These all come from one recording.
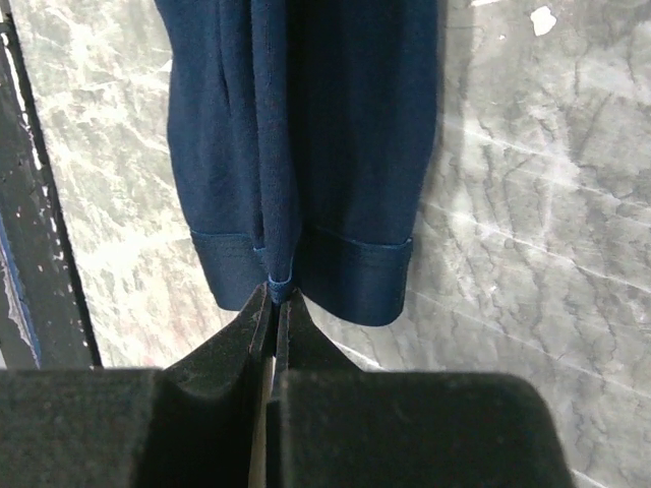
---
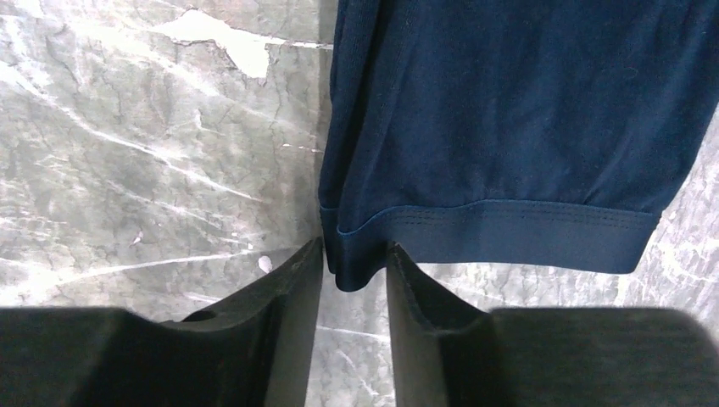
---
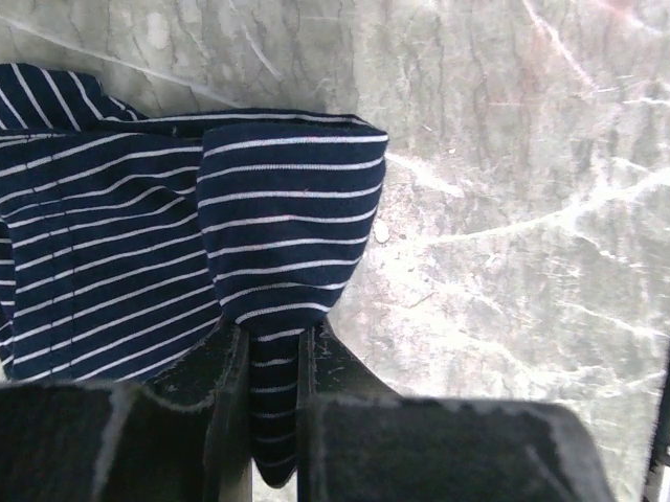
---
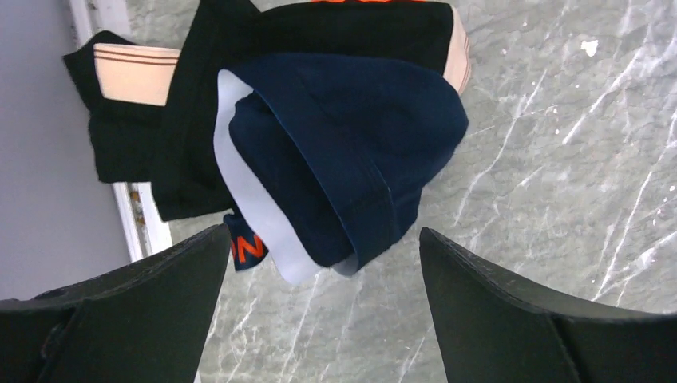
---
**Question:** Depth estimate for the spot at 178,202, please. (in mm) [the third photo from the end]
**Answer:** about 129 mm

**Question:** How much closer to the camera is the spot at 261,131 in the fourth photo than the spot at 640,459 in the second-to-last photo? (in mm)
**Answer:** 42 mm

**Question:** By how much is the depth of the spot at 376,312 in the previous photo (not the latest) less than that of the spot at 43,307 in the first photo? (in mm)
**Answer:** 123 mm

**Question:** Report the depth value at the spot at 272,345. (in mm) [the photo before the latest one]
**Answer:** about 101 mm

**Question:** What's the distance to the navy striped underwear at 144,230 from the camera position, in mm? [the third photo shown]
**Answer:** about 135 mm

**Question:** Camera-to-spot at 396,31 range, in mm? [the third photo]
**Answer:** about 151 mm

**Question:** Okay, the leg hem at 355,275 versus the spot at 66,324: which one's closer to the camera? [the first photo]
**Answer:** the leg hem at 355,275

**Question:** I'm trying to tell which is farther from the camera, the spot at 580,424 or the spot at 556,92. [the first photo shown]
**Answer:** the spot at 580,424

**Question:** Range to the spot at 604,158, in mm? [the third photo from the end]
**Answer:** about 162 mm

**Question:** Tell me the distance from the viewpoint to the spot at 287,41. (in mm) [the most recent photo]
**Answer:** about 205 mm

